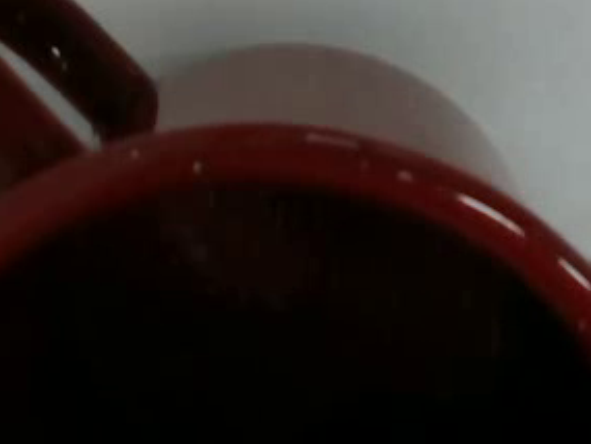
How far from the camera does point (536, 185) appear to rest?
0.230 m

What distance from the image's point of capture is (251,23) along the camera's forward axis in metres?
0.232

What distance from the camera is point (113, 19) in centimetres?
23.4

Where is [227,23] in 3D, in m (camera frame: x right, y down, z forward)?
(-0.013, -0.037, 0.233)

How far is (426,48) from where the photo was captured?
22.9 centimetres

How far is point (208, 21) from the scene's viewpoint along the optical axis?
233mm

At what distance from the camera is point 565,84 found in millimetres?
227

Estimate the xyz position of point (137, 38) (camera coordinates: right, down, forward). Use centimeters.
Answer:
(-2.9, -3.4, 23.5)

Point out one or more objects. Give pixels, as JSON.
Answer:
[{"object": "red mug", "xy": [254, 357]}]

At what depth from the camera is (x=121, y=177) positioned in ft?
0.428

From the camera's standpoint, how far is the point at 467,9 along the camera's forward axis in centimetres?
22.7
